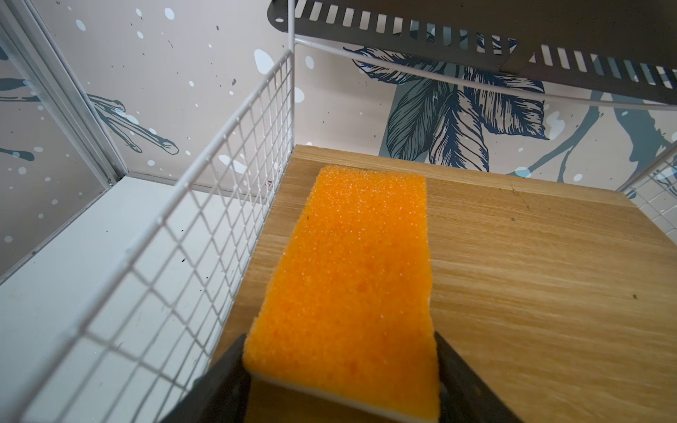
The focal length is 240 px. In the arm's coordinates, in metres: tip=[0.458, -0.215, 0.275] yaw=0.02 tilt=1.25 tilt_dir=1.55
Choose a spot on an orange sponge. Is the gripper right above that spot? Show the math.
Orange sponge: pixel (342, 341)
Where the gripper would land: (335, 343)
Offset right in the picture ≈ 0.000 m
Offset up in the picture ≈ -0.003 m
Picture right, in the arm's axes = (cos(yaw), sin(yaw)) = (cos(0.02), sin(0.02)) = (1.000, 0.020)
Picture up, in the arm's axes = (-sin(yaw), cos(yaw)) = (-0.020, 1.000)
Move = offset right * picture right + offset up * picture up = 0.000 * (1.000, 0.020) + (-0.003) * (-0.020, 1.000) = (0.000, -0.003) m
Target = tip + move = (0.458, -0.215) + (0.000, -0.003) = (0.458, -0.218) m
Length of the move = sqrt(0.000^2 + (-0.003)^2) = 0.003 m
Lined up (within 0.02 m)? 0.003 < 0.02, so yes
